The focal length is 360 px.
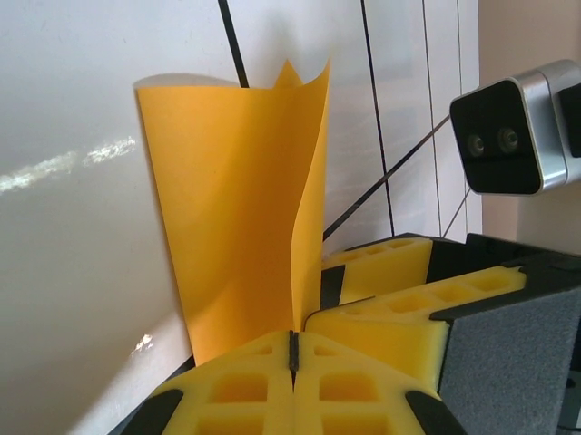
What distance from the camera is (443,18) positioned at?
0.954 feet

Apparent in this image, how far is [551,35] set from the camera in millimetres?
427

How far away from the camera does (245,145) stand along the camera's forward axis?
4.55 inches

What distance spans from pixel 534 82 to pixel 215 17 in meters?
0.10

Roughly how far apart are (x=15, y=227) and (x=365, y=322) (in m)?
0.08

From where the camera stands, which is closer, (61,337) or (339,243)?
(61,337)

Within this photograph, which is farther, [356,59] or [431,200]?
[431,200]

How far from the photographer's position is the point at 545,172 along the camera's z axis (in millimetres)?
118

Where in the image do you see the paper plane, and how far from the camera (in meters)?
(237, 208), 0.115 meters

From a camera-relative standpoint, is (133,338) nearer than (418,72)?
Yes

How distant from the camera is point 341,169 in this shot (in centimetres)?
17.2

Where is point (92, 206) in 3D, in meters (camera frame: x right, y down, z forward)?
(-0.045, -0.003, 0.082)

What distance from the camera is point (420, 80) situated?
25.5 cm

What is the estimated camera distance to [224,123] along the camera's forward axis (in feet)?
0.36

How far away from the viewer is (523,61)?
0.45 m

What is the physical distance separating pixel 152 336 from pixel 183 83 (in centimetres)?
7.0

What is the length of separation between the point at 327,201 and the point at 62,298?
112 mm

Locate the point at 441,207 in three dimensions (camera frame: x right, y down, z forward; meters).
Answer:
(0.135, -0.011, 0.317)
